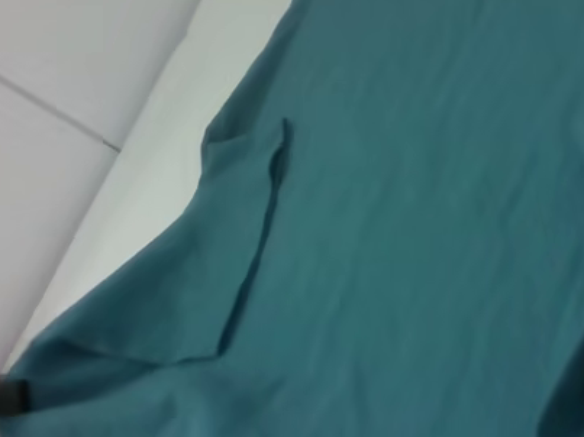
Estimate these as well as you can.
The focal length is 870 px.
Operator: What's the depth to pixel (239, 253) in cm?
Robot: Approximately 53.7 cm.
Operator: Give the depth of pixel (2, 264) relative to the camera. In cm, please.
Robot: Approximately 95.4 cm.
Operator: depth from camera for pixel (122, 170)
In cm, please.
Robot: Approximately 95.5 cm.
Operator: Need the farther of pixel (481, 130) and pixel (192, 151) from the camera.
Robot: Pixel (192, 151).
